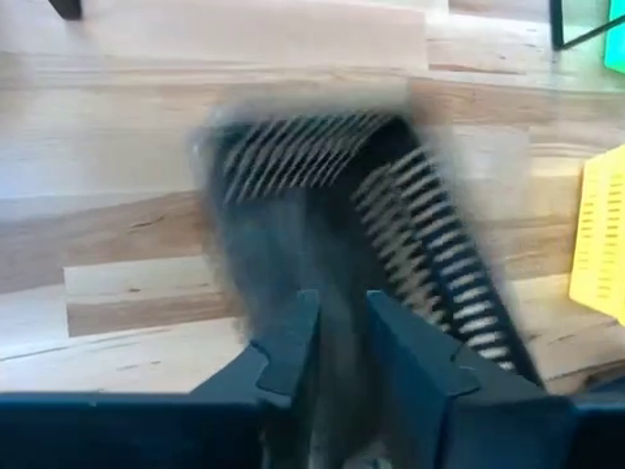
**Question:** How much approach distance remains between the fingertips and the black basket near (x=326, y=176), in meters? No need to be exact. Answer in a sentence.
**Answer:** Projected onto the approach axis, the distance from the fingertips to the black basket near (x=326, y=176) comes to 0.20 meters.

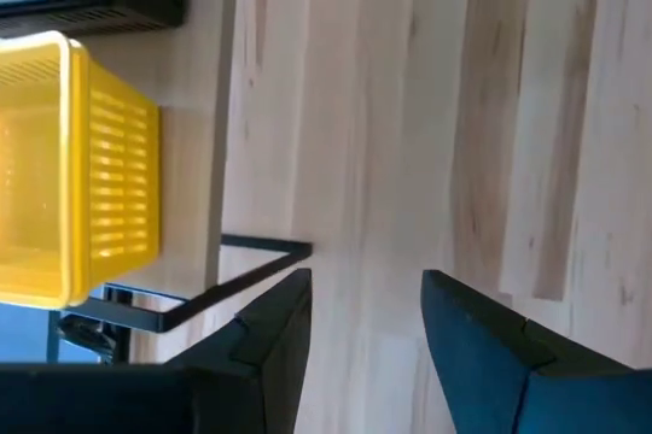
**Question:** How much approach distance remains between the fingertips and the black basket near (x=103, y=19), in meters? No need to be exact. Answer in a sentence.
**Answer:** Projected onto the approach axis, the distance from the fingertips to the black basket near (x=103, y=19) comes to 0.13 meters.

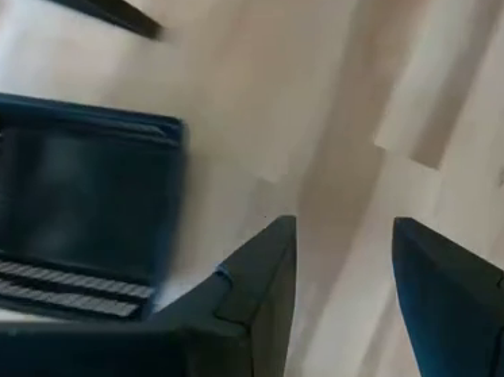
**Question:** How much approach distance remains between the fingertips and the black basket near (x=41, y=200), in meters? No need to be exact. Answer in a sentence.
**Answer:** Projected onto the approach axis, the distance from the fingertips to the black basket near (x=41, y=200) comes to 0.16 meters.

